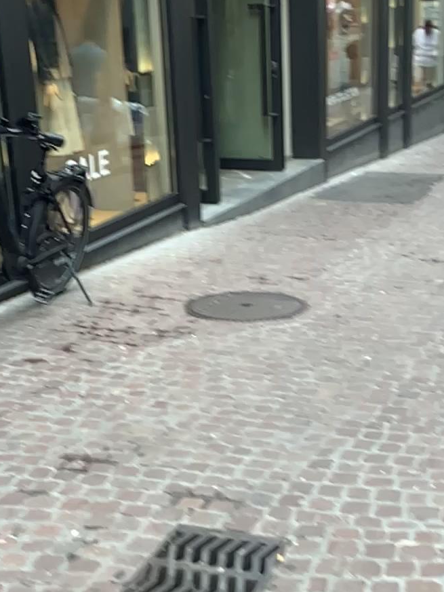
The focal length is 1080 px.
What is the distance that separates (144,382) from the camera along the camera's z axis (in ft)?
15.8

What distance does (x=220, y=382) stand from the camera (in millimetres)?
4802

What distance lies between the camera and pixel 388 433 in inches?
165

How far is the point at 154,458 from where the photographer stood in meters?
4.03

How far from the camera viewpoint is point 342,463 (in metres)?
3.93

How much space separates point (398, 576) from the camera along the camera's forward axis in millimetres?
3109

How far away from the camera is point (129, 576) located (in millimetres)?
3187
